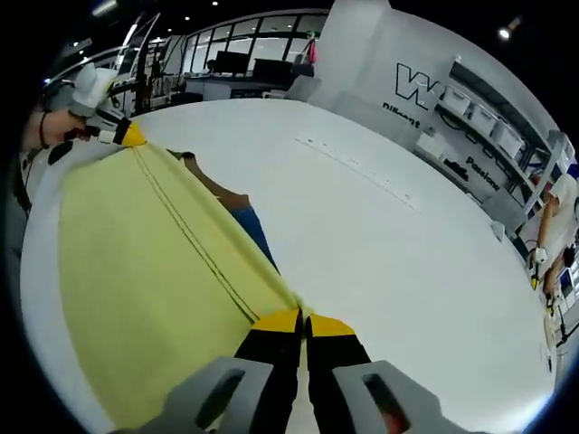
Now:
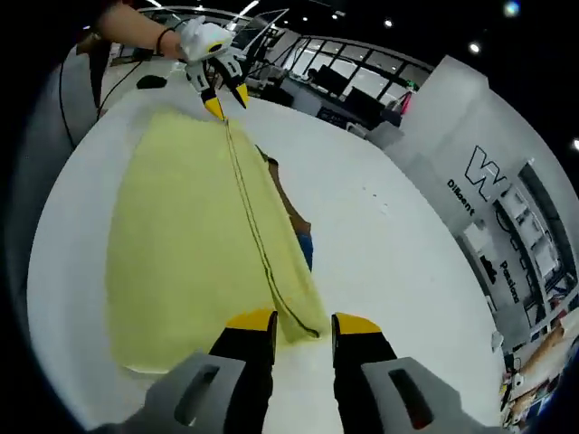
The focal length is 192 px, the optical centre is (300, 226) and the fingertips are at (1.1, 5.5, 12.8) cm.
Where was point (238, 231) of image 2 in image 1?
[171, 241]
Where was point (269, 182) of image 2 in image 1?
[187, 176]
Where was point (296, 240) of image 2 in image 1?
[234, 220]
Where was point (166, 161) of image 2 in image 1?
[89, 212]
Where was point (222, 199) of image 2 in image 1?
[146, 218]
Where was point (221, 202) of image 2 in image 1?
[146, 222]
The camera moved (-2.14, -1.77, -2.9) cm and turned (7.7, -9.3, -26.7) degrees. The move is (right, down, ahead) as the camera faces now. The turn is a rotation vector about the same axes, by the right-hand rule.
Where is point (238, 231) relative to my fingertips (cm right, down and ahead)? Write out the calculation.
Same point in image 1: (171, 241)
Lens distortion: too large to triangulate
Depth by eye ~ 16.8 cm
Right of the camera ~ -5.7 cm
Down from the camera ~ 0.4 cm
From the fingertips = (right, down, depth) - fingertips = (-5.7, 0.4, 16.8) - (1.1, 5.5, 12.8) = (-6.8, -5.1, 4.0) cm
Between the fingers? no
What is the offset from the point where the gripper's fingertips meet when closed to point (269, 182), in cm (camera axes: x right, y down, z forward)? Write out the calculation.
Same point in image 1: (187, 176)
Lens distortion: too large to triangulate
Depth by eye ~ 23.6 cm
Right of the camera ~ -4.0 cm
Down from the camera ~ -5.6 cm
From the fingertips = (right, down, depth) - fingertips = (-4.0, -5.6, 23.6) - (1.1, 5.5, 12.8) = (-5.1, -11.1, 10.8) cm
Between the fingers? no
